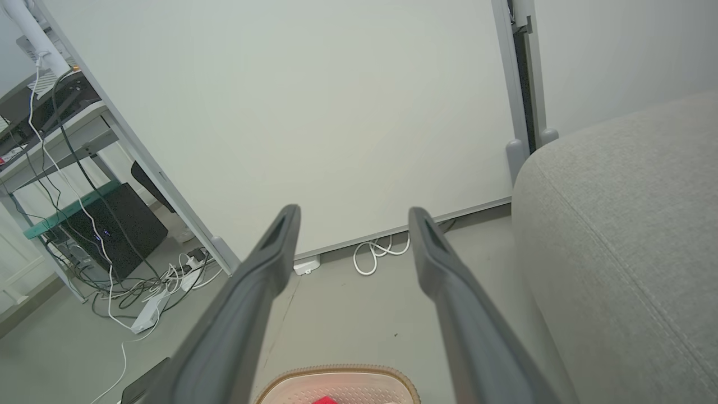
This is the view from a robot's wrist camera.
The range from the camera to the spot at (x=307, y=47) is 620 millimetres.
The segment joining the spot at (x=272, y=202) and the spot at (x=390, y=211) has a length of 364 millimetres.
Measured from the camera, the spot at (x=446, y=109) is 664 millimetres away.
